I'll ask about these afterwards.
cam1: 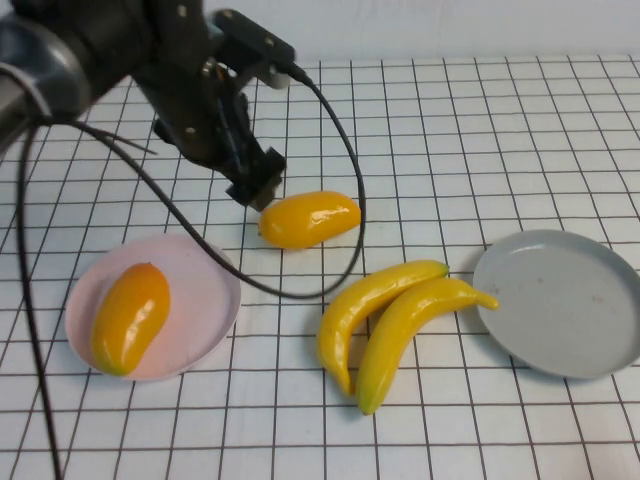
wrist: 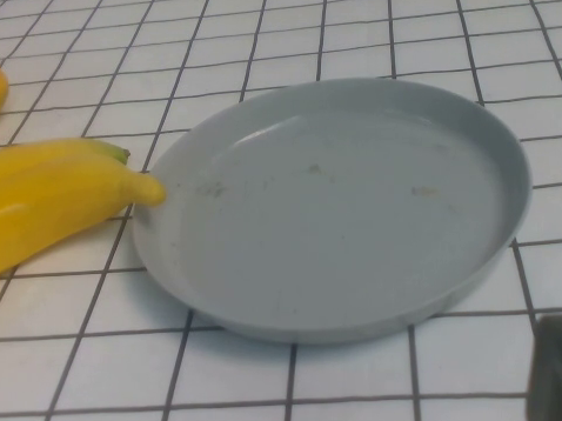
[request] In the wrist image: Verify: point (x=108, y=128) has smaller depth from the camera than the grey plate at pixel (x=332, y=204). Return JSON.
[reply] {"result": false}
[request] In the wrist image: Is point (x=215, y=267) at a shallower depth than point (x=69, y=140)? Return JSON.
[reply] {"result": true}
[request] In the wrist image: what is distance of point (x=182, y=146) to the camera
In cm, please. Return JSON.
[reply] {"result_cm": 40}
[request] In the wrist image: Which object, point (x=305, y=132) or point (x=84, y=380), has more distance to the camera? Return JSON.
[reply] {"result": "point (x=305, y=132)"}
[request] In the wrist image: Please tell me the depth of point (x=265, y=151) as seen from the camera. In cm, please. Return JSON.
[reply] {"result_cm": 40}
